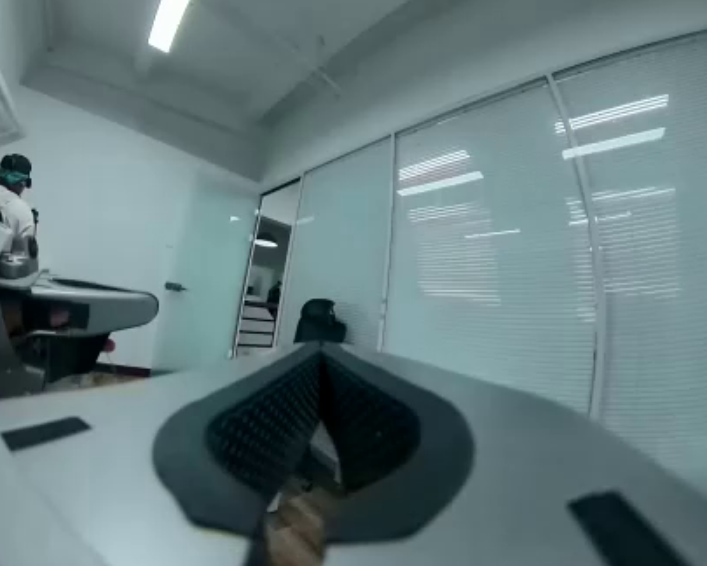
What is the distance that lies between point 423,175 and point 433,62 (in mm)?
1029

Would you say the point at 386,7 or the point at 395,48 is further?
the point at 395,48

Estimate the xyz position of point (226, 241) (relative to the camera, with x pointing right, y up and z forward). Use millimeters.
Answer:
(-1540, 452, 2954)

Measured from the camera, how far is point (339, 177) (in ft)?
7.18

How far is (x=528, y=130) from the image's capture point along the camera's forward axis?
46.19 inches

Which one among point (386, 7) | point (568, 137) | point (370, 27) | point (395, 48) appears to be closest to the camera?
point (568, 137)

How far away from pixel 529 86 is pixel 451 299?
1.36 metres

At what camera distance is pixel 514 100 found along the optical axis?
121.7cm

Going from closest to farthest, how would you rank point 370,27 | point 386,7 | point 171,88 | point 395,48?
point 386,7, point 370,27, point 395,48, point 171,88

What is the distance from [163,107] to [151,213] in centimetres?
131.8

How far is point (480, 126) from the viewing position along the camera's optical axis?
1364 mm

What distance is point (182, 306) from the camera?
2.65 metres

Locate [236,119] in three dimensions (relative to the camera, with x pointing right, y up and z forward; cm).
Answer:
(-157.4, 213.5, 286.5)

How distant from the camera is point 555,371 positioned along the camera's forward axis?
1.04 m

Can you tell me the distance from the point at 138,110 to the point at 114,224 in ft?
4.42

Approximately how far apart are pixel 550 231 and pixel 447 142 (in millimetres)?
862

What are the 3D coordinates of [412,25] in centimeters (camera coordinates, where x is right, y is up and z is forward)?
(63.8, 239.0, 174.1)

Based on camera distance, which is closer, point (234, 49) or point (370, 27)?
point (370, 27)

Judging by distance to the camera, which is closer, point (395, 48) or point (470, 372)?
point (470, 372)

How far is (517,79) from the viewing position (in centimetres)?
116.5

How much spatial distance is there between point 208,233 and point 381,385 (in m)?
3.25

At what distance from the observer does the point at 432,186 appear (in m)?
1.57

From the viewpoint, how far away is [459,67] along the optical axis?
4.718 feet
